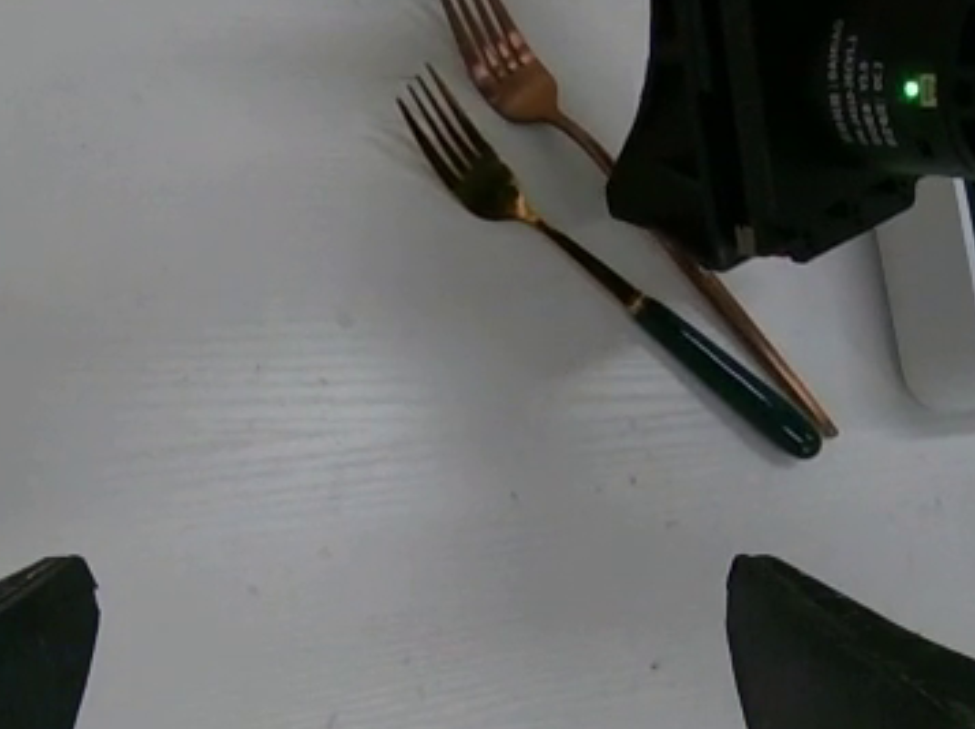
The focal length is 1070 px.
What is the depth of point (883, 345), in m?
0.41
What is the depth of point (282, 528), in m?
0.33
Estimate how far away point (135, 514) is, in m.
0.31
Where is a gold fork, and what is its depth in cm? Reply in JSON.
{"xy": [446, 135], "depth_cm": 36.2}
